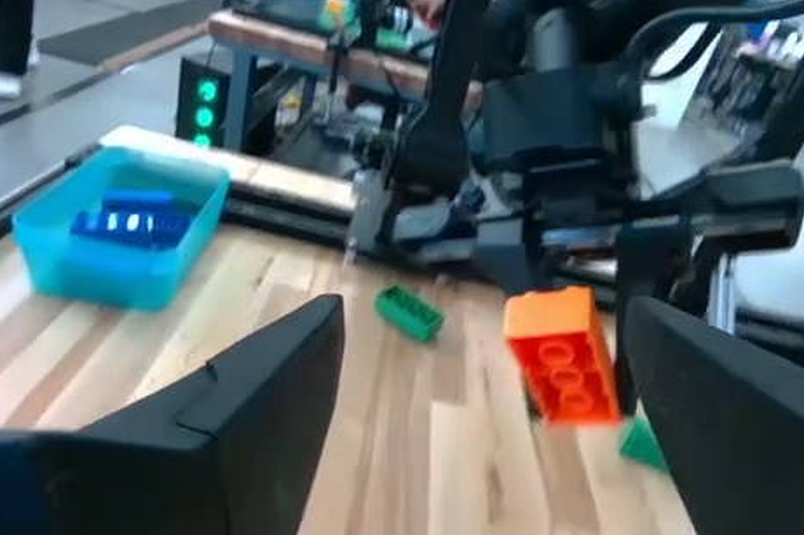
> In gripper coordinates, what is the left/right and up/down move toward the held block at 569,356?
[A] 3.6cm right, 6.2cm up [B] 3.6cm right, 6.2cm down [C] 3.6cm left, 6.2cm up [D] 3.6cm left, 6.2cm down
[B]
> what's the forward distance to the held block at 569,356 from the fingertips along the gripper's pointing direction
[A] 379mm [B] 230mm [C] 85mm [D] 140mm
[C]
